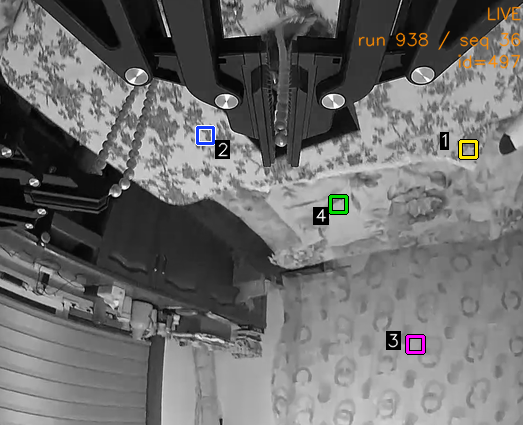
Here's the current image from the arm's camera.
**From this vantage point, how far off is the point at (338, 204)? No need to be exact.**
42 inches

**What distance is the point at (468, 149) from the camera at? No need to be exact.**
25 inches

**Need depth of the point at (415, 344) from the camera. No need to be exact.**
63 inches

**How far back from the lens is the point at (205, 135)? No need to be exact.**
17 inches

